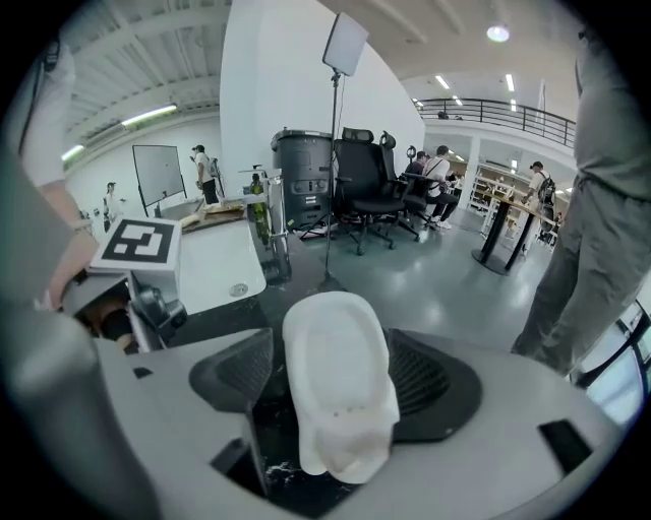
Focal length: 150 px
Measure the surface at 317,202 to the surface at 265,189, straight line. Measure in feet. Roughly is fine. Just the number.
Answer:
4
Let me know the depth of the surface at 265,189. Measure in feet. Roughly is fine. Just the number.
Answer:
1
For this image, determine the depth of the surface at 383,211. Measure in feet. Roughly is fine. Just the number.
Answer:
4
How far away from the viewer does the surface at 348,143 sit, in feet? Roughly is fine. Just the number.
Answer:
4
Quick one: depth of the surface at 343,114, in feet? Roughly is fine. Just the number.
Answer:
5
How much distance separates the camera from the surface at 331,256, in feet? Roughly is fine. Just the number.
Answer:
5
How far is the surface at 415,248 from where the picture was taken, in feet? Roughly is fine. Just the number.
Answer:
5
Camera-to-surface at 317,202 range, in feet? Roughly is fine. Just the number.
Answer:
5
